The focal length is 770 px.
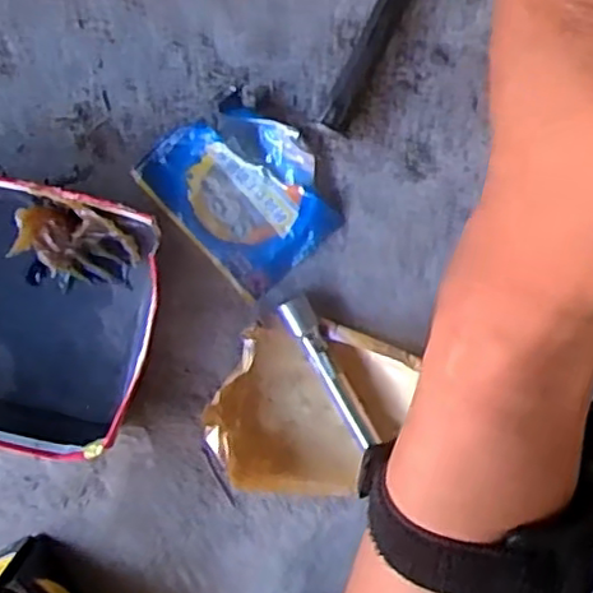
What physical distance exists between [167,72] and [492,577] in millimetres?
371

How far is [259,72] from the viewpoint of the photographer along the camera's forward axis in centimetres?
49.3

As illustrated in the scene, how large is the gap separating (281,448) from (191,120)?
0.230 m

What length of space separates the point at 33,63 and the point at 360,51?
0.217 m

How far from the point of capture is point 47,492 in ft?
1.789

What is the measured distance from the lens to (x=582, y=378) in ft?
0.706

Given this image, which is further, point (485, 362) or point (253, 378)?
point (253, 378)

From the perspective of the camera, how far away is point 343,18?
48.6cm

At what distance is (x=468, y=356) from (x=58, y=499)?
1.377ft

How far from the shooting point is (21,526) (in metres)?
0.548

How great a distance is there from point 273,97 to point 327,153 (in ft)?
0.166

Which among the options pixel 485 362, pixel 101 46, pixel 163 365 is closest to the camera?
pixel 485 362

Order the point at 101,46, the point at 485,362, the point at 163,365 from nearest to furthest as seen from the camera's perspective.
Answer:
the point at 485,362, the point at 101,46, the point at 163,365

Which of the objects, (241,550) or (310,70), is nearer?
(310,70)

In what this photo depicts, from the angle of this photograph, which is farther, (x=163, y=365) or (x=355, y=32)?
(x=163, y=365)

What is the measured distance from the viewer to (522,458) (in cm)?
21.9

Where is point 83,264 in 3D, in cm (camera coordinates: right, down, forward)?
(-14.3, -2.1, 50.4)

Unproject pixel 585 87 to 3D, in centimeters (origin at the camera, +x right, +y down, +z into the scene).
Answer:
(5.8, -4.2, 15.6)

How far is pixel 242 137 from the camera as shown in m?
0.492

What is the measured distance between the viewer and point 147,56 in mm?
487

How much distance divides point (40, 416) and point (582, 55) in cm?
46.9

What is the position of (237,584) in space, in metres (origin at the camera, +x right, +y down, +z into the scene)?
(-0.043, 0.207, 0.562)

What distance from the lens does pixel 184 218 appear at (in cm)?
50.4
